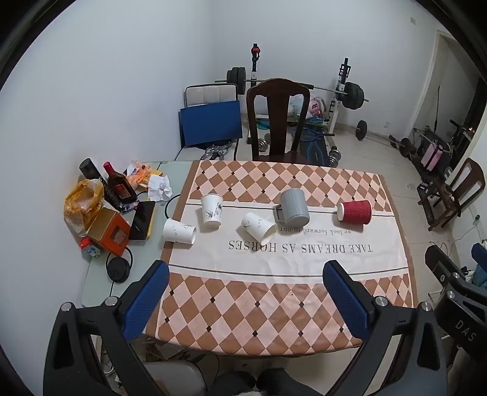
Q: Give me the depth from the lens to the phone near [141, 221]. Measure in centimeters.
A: About 59.3 centimeters.
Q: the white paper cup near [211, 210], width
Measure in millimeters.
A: Roughly 63 millimeters.
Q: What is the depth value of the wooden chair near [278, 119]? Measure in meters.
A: The depth is 1.126 meters.
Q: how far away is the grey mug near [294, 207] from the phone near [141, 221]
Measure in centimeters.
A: roughly 51.9 centimeters
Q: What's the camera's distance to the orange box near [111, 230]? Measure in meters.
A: I'd estimate 0.481 meters.
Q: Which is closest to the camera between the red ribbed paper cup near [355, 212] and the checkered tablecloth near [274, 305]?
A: I'd say the checkered tablecloth.
